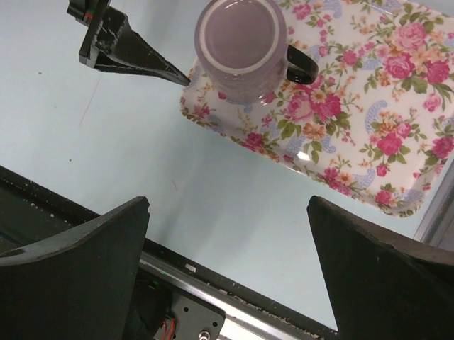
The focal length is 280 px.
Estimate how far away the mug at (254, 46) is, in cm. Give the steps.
Real size ≈ 7.9 cm
Endpoints: (209, 76), (286, 26)
Size in the image = √((286 − 209)² + (76 − 26)²) = 92 px
Depth = focal length × real size ÷ size in the image = 280 × 7.9 ÷ 92 = 24.0 cm
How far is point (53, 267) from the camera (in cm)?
7.0
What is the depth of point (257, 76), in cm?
24.5
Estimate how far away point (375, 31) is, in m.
0.305
